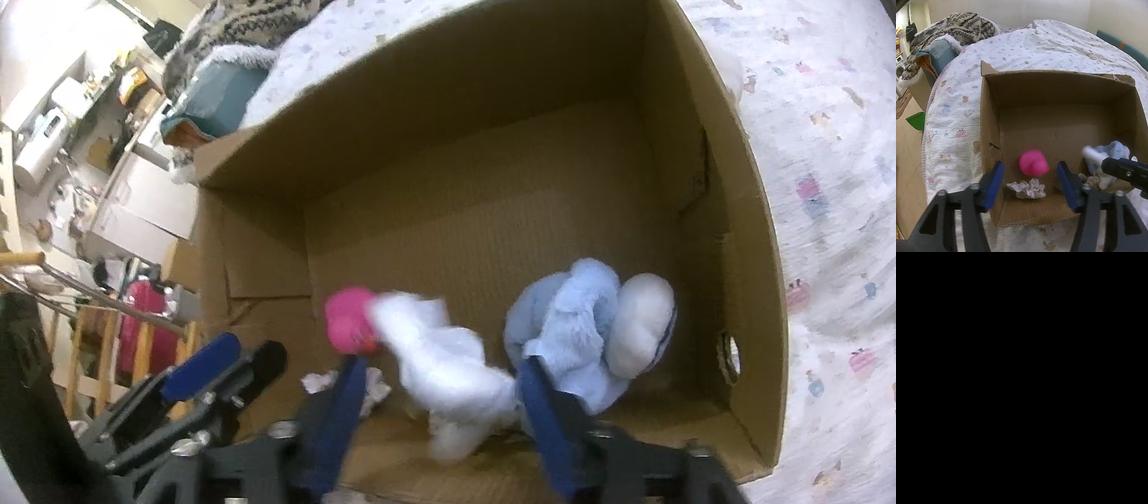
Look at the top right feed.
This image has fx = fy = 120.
Give me the depth of the bed at (1051, 48). No need to be exact. 59 cm
Check which of pixel (989, 42) and the box at (1061, 108) is farther from the camera. pixel (989, 42)
what depth is the pink toy at (1033, 163) at
No need to be exact. 18 cm
Can you tell how far pixel (1057, 117) is from the camera? No need to be exact. 23 cm
Tell me the distance between the bed at (1051, 48) and the pink toy at (1033, 163). No need to be exact. 68 cm
